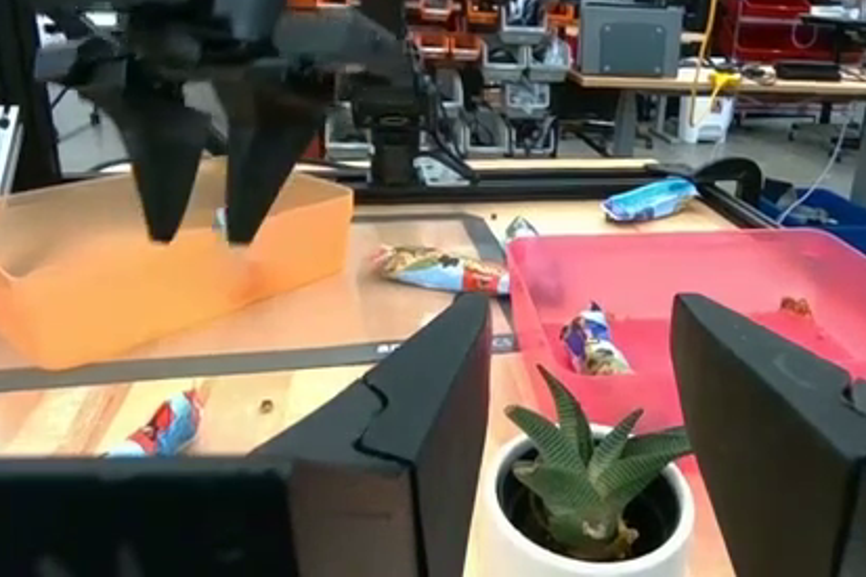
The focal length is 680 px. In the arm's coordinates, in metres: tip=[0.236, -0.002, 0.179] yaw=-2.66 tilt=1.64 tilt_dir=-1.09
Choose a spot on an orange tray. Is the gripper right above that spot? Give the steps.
Orange tray: pixel (82, 290)
Going straight down, the gripper lands: below the picture
Gap right in the picture ≈ -0.271 m
Gap up in the picture ≈ 0.280 m
Picture right, in the arm's axes = (cos(yaw), sin(yaw)) = (cos(-2.66), sin(-2.66)) = (-0.886, -0.463)
Picture up, in the arm's axes = (-sin(yaw), cos(yaw)) = (0.463, -0.886)
Move = gap right * picture right + gap up * picture up = -0.271 * (-0.886, -0.463) + 0.280 * (0.463, -0.886) = (0.370, -0.123) m
Goal = tip + move = (0.236, -0.002) + (0.370, -0.123) = (0.606, -0.125) m
Length of the move = sqrt(0.370^2 + (-0.123)^2) = 0.390 m
Lined up (within 0.02 m)? 0.390 >= 0.02, so no
